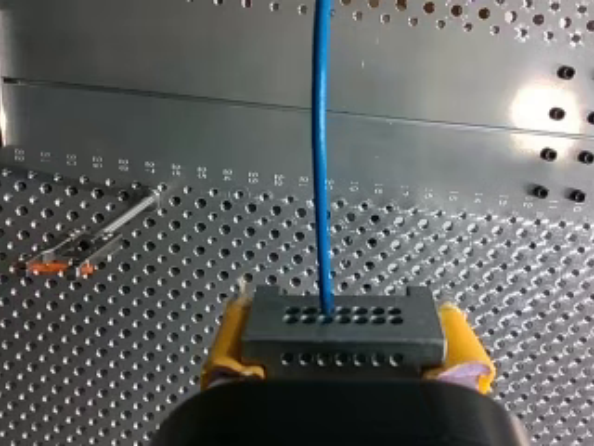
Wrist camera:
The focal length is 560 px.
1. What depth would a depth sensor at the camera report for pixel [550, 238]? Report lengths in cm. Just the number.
44.3
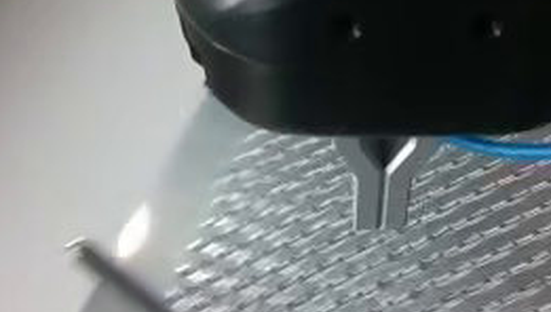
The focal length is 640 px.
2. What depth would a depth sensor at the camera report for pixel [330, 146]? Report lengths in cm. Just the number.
45.6
